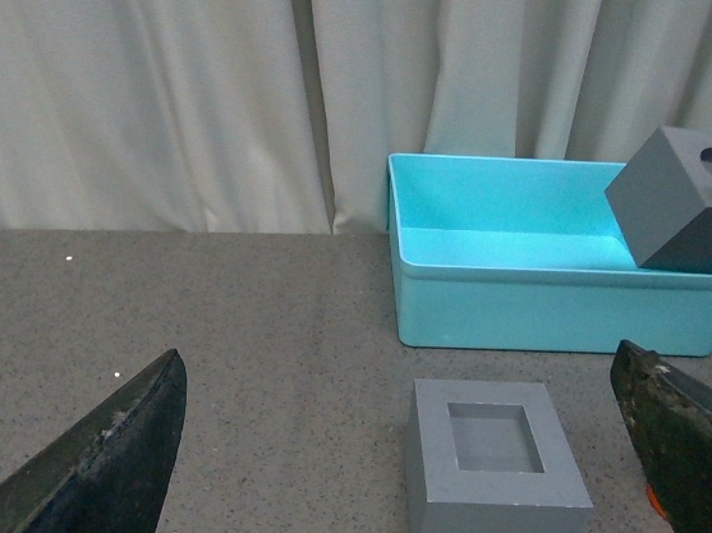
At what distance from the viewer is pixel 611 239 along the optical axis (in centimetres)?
66.7

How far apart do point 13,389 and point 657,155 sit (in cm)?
59.2

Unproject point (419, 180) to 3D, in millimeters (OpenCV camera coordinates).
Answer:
(78, -105, 630)

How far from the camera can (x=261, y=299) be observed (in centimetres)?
54.3

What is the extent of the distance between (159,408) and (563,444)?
292mm

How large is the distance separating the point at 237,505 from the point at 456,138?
17.97 inches

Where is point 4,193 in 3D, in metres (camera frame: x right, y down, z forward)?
(-0.432, -0.090, 0.612)

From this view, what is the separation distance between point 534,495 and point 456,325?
0.653 ft

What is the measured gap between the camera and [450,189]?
63.6cm

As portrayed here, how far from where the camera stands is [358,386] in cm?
44.5

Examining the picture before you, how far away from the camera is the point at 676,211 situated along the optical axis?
1.374 feet

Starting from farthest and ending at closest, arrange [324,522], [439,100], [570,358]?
[439,100], [570,358], [324,522]

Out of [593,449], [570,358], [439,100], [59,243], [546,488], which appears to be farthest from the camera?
[59,243]

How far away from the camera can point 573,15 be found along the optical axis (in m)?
0.527

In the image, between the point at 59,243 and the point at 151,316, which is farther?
the point at 59,243

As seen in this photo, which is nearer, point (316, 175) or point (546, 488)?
point (546, 488)

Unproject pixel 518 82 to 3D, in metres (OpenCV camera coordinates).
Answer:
(0.179, -0.203, 0.566)

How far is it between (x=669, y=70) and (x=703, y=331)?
301 mm

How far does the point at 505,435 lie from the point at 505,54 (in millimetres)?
399

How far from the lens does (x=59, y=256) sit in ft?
1.957

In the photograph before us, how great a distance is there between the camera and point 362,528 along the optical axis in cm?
34.0

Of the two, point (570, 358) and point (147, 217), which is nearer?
point (570, 358)

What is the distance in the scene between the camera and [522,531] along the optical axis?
29.2 cm
